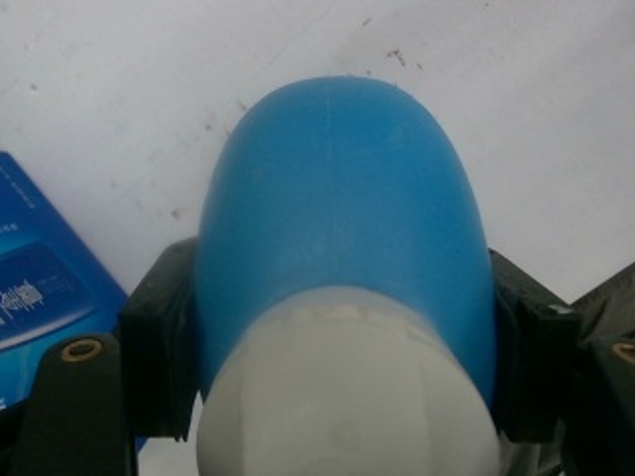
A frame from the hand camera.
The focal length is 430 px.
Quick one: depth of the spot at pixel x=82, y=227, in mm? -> about 352 millimeters
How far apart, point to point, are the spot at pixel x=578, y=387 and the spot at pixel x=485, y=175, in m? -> about 0.298 meters
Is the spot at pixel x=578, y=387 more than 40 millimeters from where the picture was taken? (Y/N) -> Y
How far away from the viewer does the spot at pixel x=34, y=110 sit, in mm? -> about 336 millimeters
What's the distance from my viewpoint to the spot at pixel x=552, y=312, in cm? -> about 7.4 centimeters
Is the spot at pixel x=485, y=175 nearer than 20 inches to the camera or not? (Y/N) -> Y
